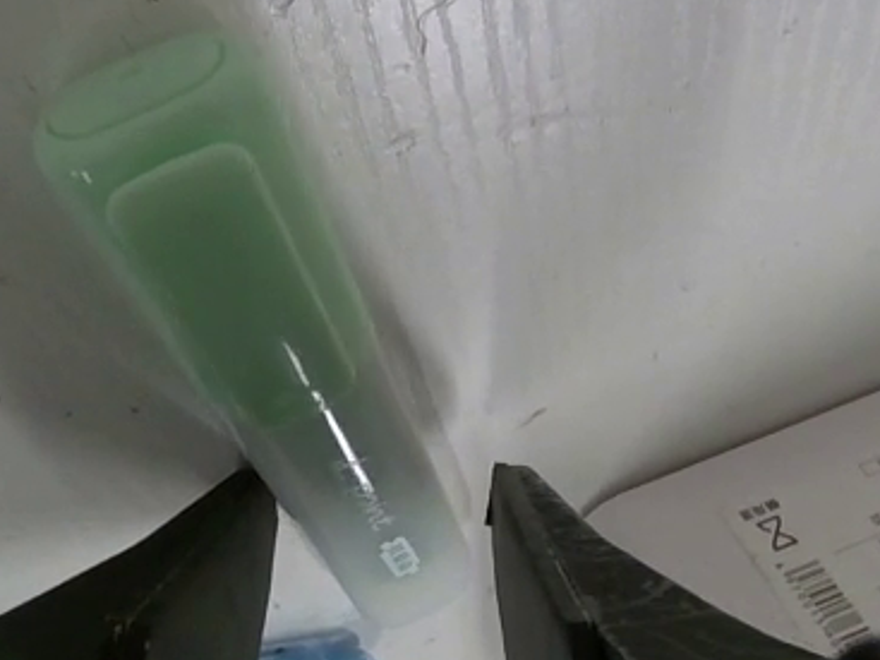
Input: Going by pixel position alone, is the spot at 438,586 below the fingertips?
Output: yes
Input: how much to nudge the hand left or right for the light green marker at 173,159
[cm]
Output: 1.9 left
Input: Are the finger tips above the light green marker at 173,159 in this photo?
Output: no
